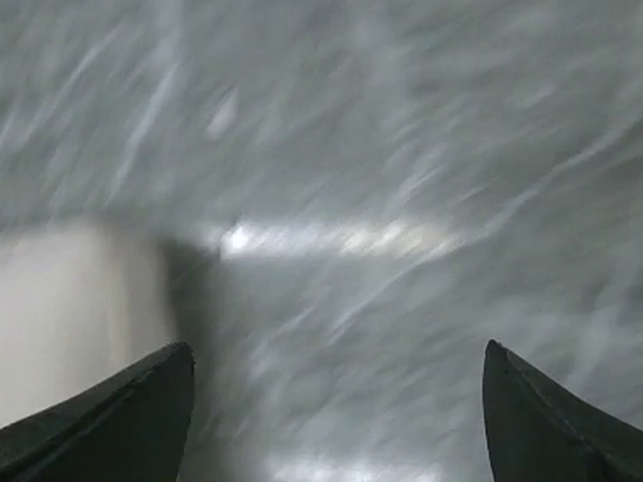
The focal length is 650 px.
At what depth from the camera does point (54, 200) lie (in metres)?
0.380

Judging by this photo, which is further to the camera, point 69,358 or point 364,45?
point 364,45

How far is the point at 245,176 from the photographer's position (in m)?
0.339

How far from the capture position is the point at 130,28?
369 millimetres

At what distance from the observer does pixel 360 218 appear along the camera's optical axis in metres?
0.315

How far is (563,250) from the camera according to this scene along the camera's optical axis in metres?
0.282

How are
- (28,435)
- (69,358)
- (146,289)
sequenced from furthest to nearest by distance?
(146,289) > (69,358) > (28,435)

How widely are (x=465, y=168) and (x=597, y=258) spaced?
72mm

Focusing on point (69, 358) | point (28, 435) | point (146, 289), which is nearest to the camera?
point (28, 435)

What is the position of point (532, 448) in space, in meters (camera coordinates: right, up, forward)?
(0.034, -0.034, 0.101)

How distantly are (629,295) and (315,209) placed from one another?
151mm

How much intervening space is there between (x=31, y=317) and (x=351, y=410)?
5.92 inches

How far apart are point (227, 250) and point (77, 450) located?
252 mm

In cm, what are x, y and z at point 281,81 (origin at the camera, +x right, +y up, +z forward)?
(-2.0, 8.1, 33.5)

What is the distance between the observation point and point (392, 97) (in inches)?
12.35

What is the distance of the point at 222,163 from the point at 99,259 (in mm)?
85

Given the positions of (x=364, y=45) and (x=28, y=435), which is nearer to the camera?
(x=28, y=435)

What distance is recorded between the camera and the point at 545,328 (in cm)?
28.2

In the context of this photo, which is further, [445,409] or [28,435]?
[445,409]

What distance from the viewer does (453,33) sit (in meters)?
0.305

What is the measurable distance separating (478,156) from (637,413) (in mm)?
134

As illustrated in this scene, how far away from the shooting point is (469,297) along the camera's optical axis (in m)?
0.294

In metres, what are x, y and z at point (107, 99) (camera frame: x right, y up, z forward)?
(-0.119, 0.079, 0.371)
